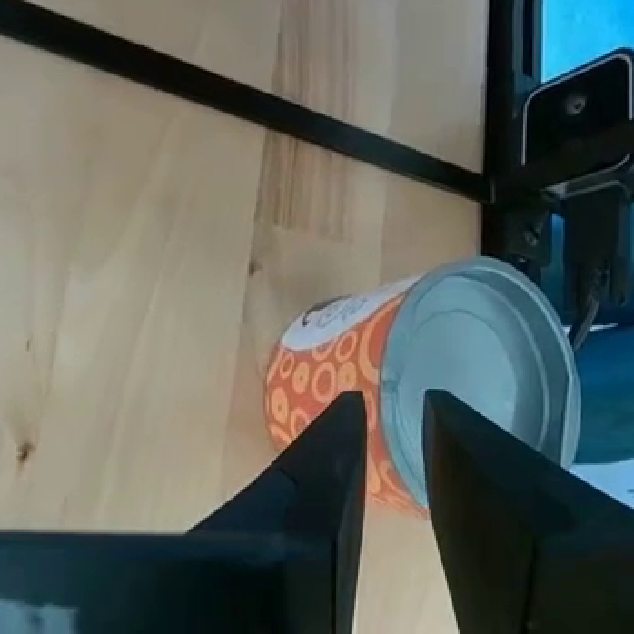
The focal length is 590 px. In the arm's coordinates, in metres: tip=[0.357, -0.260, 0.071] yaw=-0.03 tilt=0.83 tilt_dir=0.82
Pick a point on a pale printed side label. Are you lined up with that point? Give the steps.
Pale printed side label: at (331, 317)
Where the gripper would land if lowered vertically: (230, 431)
Error right in the picture: about 0.013 m
Error up in the picture: about 0.027 m
Picture right, in the arm's axes = (cos(yaw), sin(yaw)) = (cos(-0.03), sin(-0.03)) = (1.000, -0.030)
Picture up, in the arm's axes = (-sin(yaw), cos(yaw)) = (0.030, 1.000)
Move = error right * picture right + error up * picture up = 0.013 * (1.000, -0.030) + 0.027 * (0.030, 1.000) = (0.014, 0.027) m
Goal = tip + move = (0.357, -0.260) + (0.014, 0.027) = (0.371, -0.233) m
Length of the move = sqrt(0.014^2 + 0.027^2) = 0.030 m
Lined up (within 0.02 m)? 0.030 >= 0.02, so no
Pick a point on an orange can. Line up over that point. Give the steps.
Orange can: at (404, 340)
Where the gripper would land if lowered vertically: (230, 431)
Error right in the picture: about 0.011 m
Error up in the picture: about 0.016 m
Picture right, in the arm's axes = (cos(yaw), sin(yaw)) = (cos(-0.03), sin(-0.03)) = (1.000, -0.030)
Picture up, in the arm's axes = (-sin(yaw), cos(yaw)) = (0.030, 1.000)
Move = error right * picture right + error up * picture up = 0.011 * (1.000, -0.030) + 0.016 * (0.030, 1.000) = (0.011, 0.016) m
Goal = tip + move = (0.357, -0.260) + (0.011, 0.016) = (0.368, -0.244) m
Length of the move = sqrt(0.011^2 + 0.016^2) = 0.019 m
Lined up to begin with (within 0.02 m)? 0.019 < 0.02, so yes
